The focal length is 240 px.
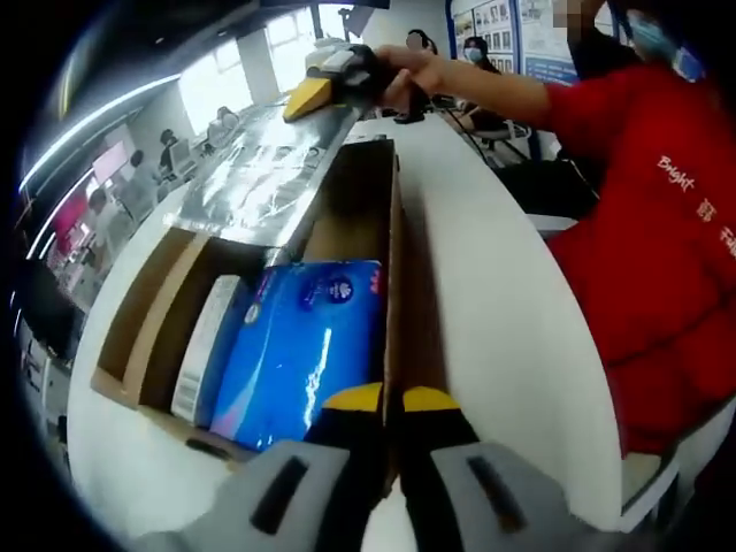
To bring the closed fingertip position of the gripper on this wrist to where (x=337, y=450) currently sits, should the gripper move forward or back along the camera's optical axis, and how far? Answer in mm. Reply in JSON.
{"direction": "back", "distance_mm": 65}

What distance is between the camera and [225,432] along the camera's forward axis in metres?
0.10

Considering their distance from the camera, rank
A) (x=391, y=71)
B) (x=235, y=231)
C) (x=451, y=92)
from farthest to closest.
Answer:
(x=451, y=92) → (x=391, y=71) → (x=235, y=231)

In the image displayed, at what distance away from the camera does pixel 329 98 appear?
0.519 feet

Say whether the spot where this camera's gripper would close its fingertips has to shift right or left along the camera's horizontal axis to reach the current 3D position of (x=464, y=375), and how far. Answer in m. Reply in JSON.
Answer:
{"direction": "right", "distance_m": 0.064}

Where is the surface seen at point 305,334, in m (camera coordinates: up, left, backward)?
(-0.031, 0.046, -0.136)

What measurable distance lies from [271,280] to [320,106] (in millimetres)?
145

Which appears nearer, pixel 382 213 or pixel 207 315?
pixel 207 315

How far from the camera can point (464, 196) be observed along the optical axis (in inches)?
12.18

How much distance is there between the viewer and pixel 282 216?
0.378 feet

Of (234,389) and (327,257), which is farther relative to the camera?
(327,257)

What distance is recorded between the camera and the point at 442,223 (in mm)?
278

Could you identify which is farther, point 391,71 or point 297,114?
point 391,71

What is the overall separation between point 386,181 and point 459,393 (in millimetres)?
235

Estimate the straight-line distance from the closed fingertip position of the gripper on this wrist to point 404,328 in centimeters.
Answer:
7.9

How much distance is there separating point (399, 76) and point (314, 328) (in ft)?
0.91

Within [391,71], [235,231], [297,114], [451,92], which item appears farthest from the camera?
[451,92]

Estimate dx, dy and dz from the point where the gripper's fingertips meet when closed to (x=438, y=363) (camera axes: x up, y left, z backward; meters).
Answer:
(-0.013, -0.045, -0.052)

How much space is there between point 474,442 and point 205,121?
4253 millimetres

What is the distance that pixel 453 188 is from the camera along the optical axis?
0.33 m

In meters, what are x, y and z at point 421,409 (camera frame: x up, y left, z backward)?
(-0.053, -0.016, -0.088)

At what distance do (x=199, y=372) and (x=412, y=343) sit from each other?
16.2 cm

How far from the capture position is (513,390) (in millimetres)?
150

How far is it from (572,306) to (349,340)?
0.21 m

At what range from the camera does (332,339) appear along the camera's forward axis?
0.434 ft

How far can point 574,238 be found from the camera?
262 mm

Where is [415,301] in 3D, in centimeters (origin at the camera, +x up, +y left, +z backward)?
(-1.9, -2.9, -21.6)
